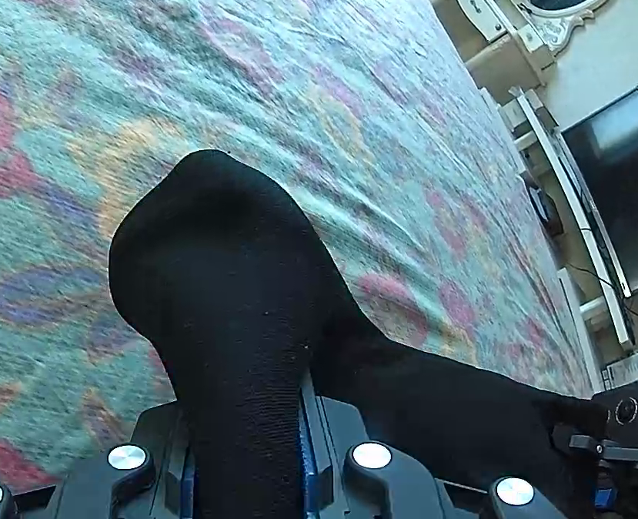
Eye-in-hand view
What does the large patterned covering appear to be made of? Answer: It appears to be made of a soft woven fabric.
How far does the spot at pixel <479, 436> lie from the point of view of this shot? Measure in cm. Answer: 20.7 centimeters
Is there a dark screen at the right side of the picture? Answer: Yes, there is.
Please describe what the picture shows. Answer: The picture shows a black, sock-like fabric item in front of a dark gripper mechanism, above a multicoloured floral cover, with pale furniture and a dark screen at the right.
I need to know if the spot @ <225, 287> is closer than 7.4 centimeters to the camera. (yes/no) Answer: no
